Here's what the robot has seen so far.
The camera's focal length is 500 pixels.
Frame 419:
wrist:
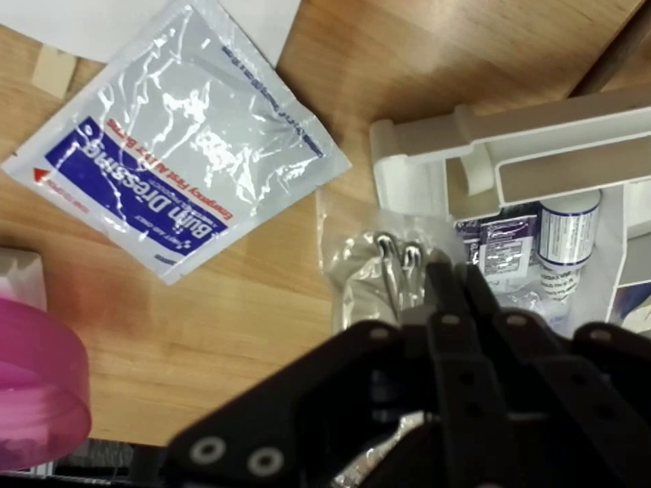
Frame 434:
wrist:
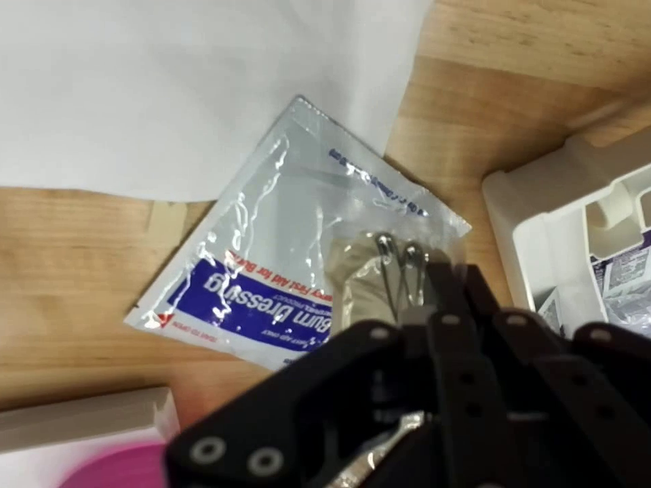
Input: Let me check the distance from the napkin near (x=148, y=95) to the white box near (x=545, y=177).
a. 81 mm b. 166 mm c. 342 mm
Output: b. 166 mm
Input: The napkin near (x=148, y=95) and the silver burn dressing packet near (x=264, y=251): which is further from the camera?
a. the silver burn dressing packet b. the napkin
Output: a. the silver burn dressing packet
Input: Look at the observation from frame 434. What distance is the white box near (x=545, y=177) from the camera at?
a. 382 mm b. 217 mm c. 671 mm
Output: b. 217 mm
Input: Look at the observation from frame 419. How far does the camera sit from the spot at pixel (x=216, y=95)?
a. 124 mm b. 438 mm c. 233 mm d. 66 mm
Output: c. 233 mm
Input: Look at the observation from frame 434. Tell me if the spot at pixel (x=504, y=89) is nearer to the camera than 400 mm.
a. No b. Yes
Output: b. Yes
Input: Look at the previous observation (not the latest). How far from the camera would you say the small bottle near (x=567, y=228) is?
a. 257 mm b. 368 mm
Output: a. 257 mm
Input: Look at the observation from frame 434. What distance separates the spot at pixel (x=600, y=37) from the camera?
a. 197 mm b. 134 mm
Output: a. 197 mm
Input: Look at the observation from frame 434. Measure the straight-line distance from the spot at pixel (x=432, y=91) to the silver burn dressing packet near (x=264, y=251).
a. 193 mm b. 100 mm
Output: b. 100 mm
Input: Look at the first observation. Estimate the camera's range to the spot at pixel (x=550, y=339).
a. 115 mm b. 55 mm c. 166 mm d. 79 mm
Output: a. 115 mm
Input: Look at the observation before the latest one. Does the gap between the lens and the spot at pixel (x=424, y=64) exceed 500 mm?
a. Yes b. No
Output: b. No
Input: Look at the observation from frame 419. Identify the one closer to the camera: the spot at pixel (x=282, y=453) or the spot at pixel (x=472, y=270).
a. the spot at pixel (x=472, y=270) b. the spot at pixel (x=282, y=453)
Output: b. the spot at pixel (x=282, y=453)
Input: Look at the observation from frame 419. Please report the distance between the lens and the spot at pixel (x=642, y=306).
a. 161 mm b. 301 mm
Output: b. 301 mm
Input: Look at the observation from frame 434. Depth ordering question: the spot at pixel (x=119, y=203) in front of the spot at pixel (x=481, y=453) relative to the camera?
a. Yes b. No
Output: b. No
